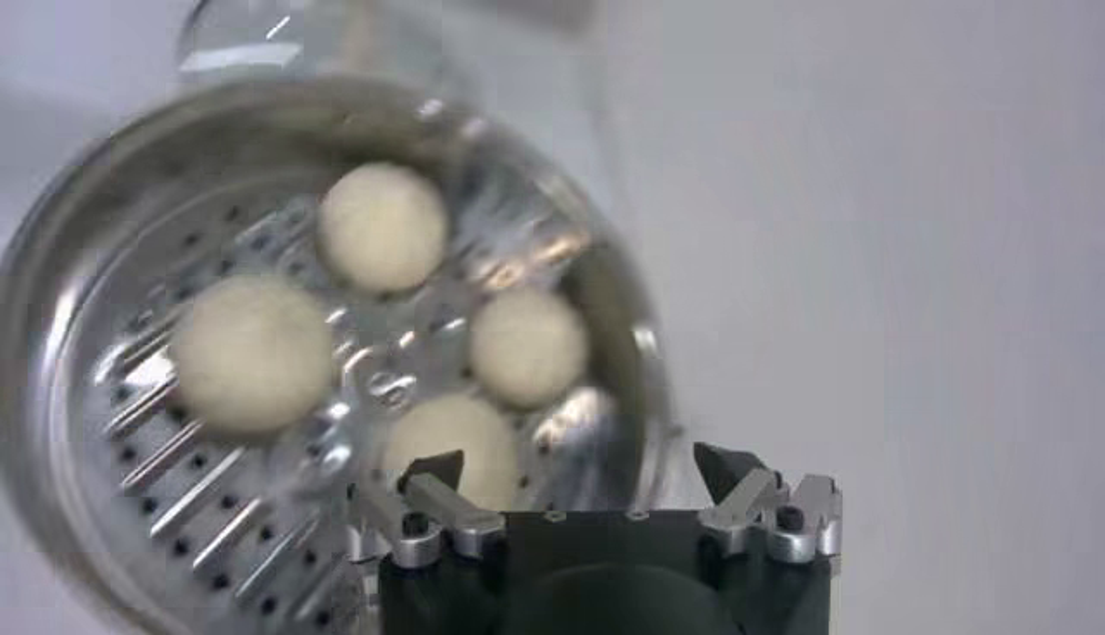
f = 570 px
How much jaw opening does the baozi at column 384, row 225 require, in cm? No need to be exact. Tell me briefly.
Just about 7 cm.
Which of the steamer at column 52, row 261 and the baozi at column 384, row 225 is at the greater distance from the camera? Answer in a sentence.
The baozi is further away.
